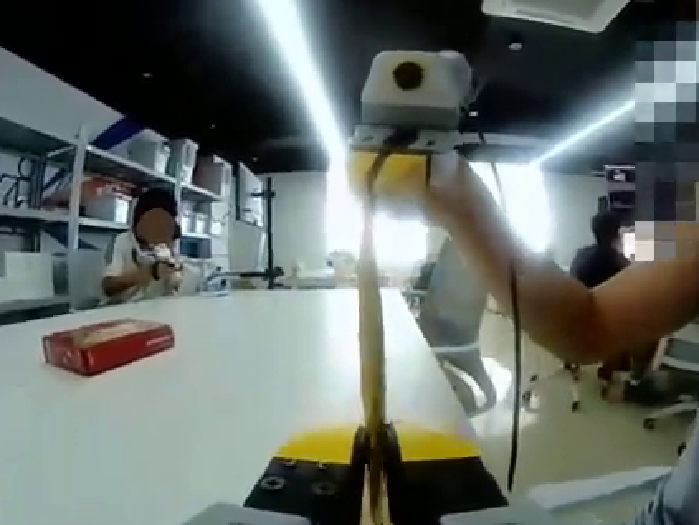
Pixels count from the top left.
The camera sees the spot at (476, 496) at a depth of 6 centimeters.
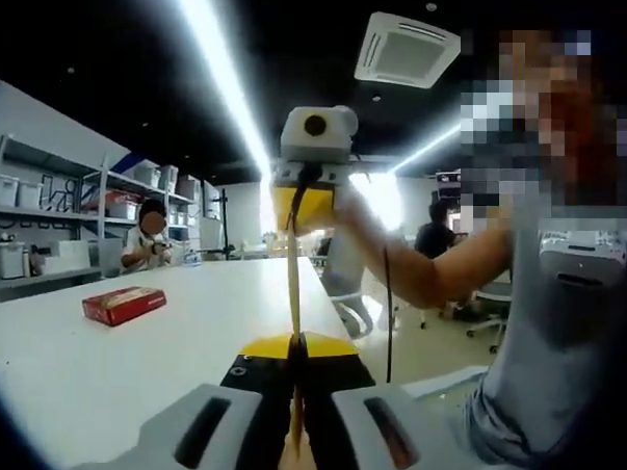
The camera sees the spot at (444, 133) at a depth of 300 centimeters.
